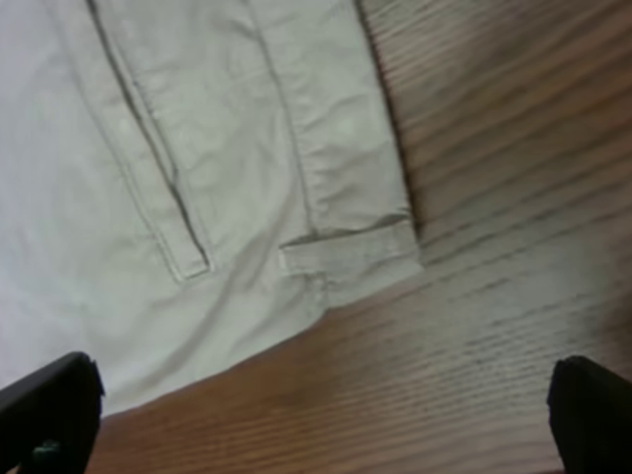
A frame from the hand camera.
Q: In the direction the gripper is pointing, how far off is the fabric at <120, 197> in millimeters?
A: 144 mm
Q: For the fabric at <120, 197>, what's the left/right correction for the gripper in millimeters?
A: 98 mm to the left
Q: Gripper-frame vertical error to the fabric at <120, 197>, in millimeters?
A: 28 mm down
